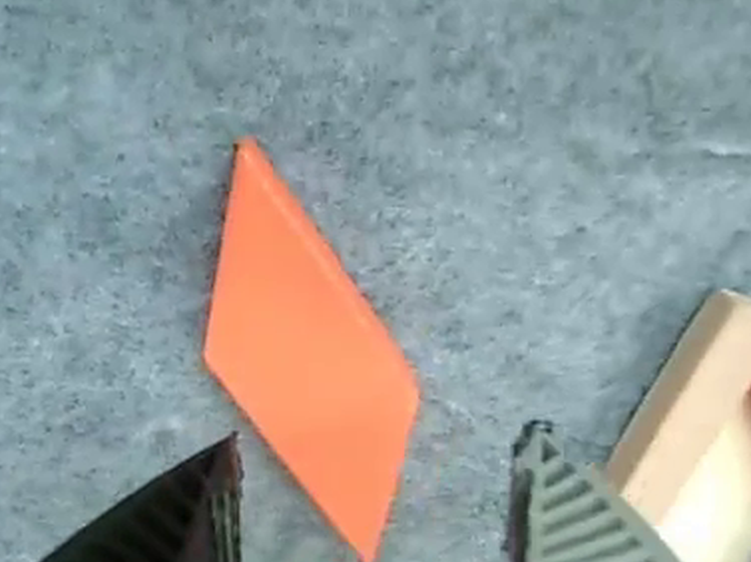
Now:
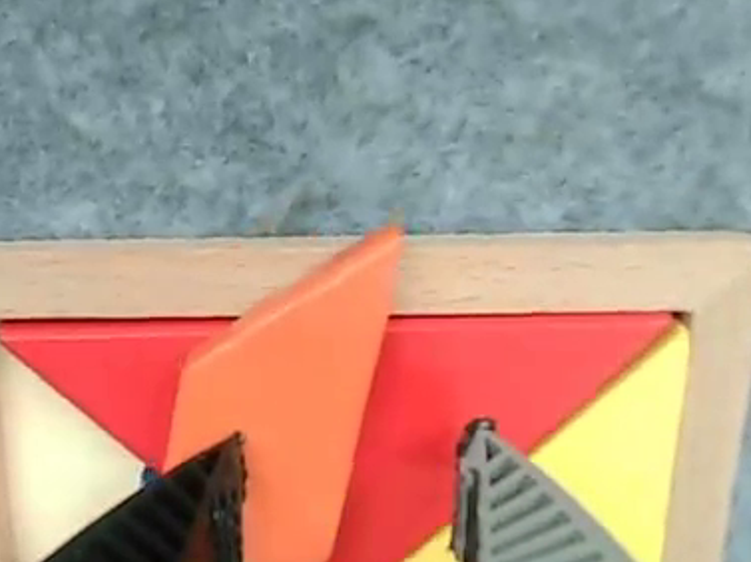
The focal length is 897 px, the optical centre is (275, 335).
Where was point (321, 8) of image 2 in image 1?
out of view
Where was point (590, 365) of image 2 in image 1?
out of view
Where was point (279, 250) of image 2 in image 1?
out of view
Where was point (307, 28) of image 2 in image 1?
out of view
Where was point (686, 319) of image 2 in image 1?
out of view
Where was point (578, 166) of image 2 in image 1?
out of view
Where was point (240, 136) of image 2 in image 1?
out of view
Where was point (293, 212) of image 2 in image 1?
out of view
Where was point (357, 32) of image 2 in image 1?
out of view
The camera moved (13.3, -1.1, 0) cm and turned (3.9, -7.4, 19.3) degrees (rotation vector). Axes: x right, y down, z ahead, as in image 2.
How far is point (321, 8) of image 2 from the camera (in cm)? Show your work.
In image 1: out of view, so can't triangulate
Depth ≈ 12.1 cm
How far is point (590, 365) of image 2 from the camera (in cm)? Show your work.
In image 1: out of view, so can't triangulate
Depth ≈ 12.7 cm
